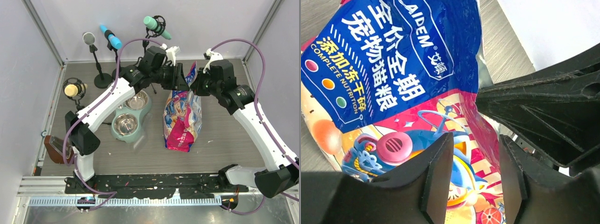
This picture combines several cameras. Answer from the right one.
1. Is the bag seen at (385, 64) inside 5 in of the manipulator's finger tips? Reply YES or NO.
YES.
